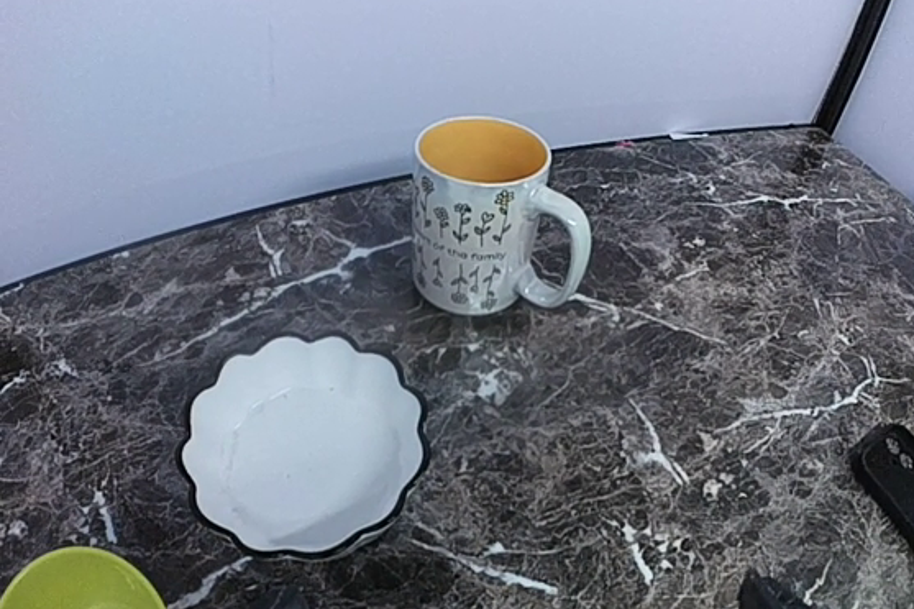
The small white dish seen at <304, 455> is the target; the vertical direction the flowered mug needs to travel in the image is down.
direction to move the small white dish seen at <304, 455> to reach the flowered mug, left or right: right
